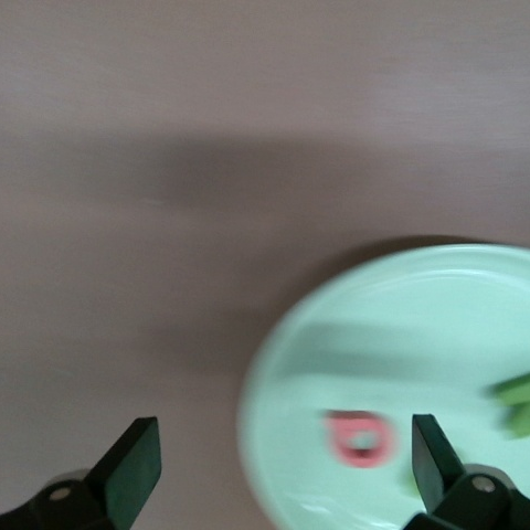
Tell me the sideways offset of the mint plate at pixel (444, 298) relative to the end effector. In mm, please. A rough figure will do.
right by 73 mm
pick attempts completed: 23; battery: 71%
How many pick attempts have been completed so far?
So far, 23 pick attempts have been completed.
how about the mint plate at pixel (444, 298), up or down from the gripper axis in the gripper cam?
up
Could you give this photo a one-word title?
Letters
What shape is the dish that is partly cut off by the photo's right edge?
It is round.
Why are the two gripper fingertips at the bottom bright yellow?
They aren't yellow; the gripper fingertips are black or very dark.
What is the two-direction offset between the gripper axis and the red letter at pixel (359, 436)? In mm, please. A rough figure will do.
right by 35 mm, down by 38 mm
